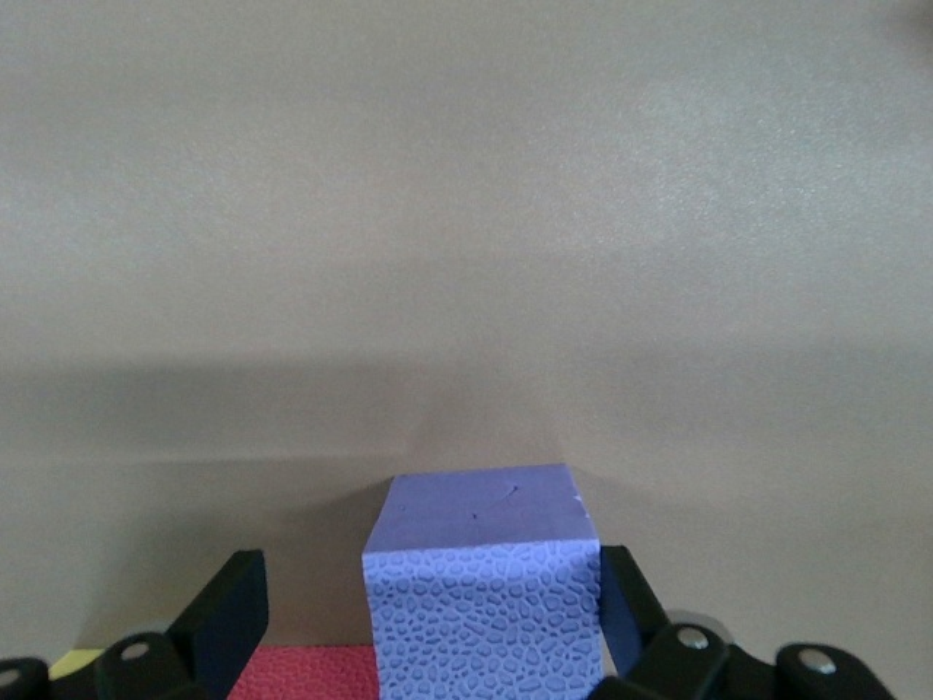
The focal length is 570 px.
Query: What lateral correction lines the TCP up with the purple block at <481, 576>? Reply in plain English.
Result: Approximately 13 millimeters to the right.
